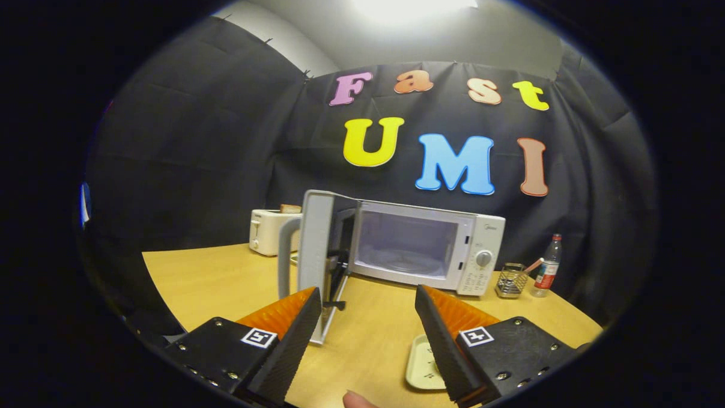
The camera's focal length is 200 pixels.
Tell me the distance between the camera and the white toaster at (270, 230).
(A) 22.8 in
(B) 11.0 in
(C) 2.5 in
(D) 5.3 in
A
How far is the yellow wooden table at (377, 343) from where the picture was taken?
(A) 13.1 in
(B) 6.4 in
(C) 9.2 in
C
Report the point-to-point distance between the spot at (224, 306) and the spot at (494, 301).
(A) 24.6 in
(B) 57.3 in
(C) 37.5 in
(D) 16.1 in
A
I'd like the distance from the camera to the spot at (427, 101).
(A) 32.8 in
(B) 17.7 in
A
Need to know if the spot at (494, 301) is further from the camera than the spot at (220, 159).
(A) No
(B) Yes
A
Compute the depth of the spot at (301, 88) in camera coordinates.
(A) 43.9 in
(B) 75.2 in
A
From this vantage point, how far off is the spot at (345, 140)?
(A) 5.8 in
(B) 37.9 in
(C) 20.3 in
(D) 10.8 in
B
